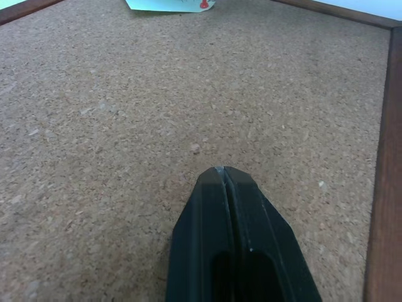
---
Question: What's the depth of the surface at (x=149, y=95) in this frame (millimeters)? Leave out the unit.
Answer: 136

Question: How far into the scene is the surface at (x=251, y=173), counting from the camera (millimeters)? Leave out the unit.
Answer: 107

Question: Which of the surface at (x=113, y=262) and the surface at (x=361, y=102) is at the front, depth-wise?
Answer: surface at (x=113, y=262)

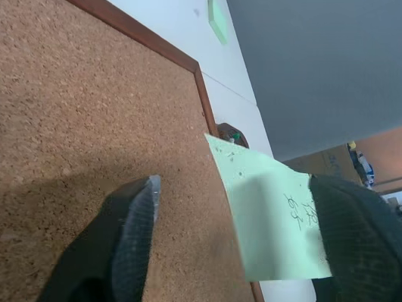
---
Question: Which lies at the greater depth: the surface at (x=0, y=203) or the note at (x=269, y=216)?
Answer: note at (x=269, y=216)

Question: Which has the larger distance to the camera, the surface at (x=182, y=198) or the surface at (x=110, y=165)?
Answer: surface at (x=182, y=198)

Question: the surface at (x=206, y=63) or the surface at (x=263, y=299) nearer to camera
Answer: surface at (x=263, y=299)

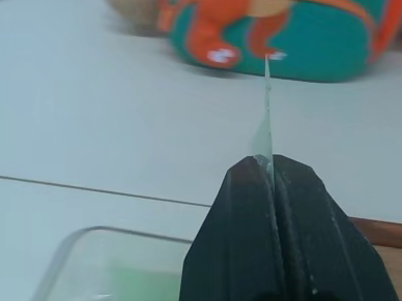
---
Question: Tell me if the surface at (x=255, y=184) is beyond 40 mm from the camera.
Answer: Yes.

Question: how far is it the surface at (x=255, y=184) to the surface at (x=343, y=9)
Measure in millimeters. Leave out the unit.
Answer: 308

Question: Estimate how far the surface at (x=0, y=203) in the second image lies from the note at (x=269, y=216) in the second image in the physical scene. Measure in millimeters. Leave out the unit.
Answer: 109

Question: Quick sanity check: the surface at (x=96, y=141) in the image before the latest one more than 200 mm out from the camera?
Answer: No.

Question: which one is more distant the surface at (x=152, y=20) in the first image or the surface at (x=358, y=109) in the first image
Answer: surface at (x=152, y=20) in the first image

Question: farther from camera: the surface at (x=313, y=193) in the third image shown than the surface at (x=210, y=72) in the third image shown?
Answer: No.

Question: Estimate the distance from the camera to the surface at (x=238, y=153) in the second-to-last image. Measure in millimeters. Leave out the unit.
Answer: 158

